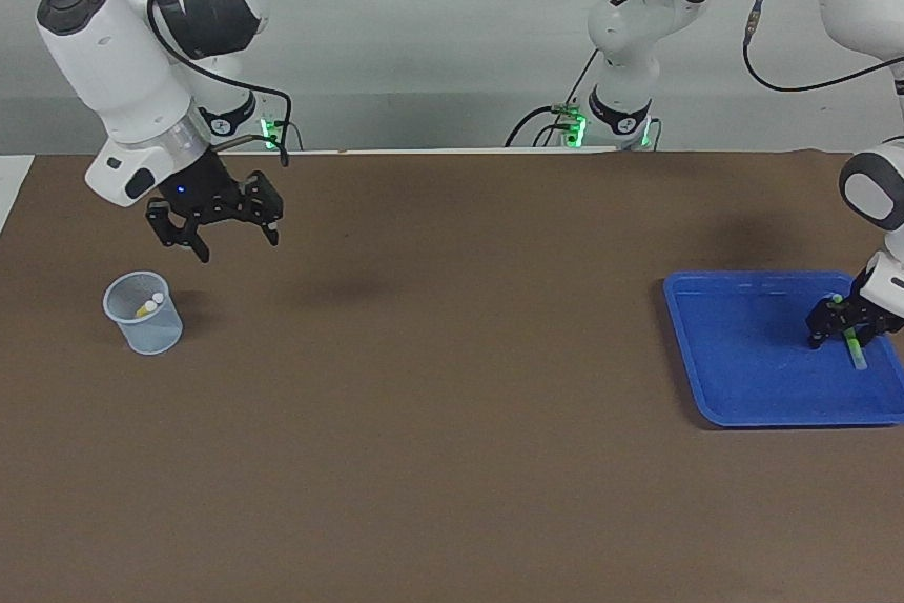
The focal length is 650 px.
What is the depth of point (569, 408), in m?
0.943
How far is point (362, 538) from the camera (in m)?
0.836
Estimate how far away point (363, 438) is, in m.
0.911
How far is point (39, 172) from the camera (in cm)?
118.3
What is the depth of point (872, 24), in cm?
78.4
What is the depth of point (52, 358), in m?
0.975
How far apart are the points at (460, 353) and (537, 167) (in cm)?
42.9
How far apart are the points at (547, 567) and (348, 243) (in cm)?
59.3
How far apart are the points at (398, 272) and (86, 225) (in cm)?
55.3
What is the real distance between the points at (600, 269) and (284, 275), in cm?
53.0
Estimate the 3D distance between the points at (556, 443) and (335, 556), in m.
0.335
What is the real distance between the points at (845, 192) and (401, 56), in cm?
124.7
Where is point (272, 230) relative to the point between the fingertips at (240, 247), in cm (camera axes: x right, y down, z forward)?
4.8, -2.0, -2.6
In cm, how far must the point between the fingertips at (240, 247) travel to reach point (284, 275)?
25.1
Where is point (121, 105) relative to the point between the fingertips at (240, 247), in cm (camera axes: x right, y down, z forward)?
-4.2, -12.0, -23.0
